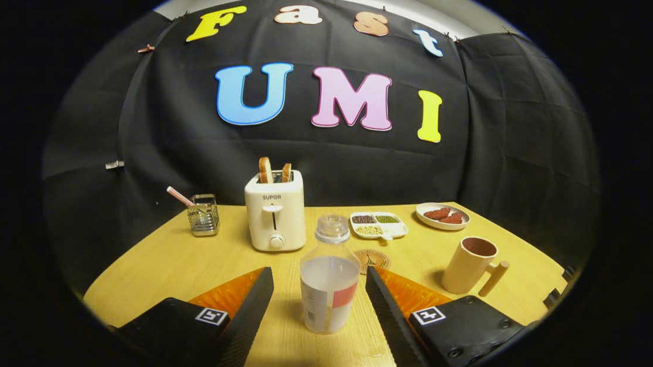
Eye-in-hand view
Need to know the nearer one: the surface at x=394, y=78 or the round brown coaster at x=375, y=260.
It's the round brown coaster at x=375, y=260.
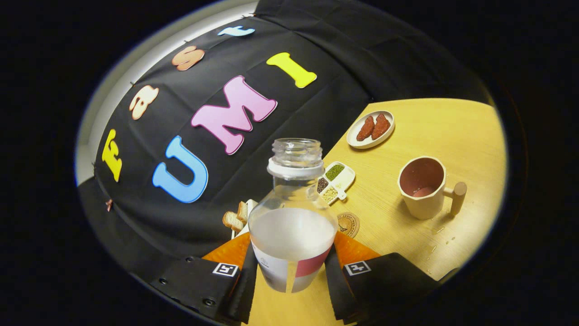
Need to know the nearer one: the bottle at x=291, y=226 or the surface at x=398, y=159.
It's the bottle at x=291, y=226.
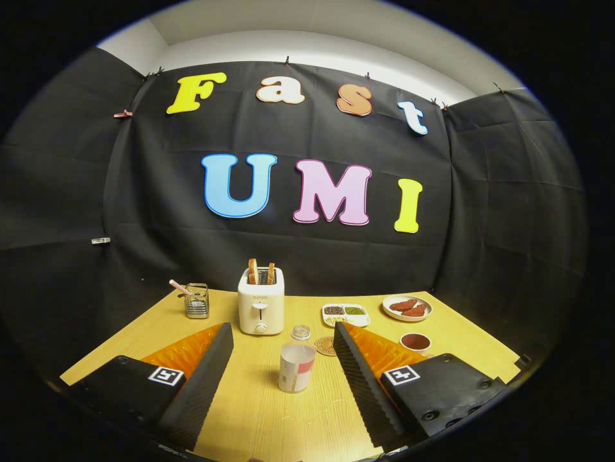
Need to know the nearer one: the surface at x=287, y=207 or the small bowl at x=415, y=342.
It's the small bowl at x=415, y=342.
